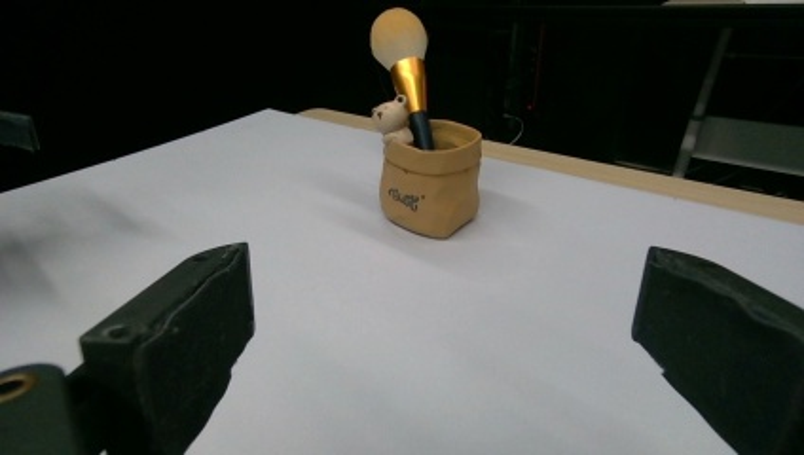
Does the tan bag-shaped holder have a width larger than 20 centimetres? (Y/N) N
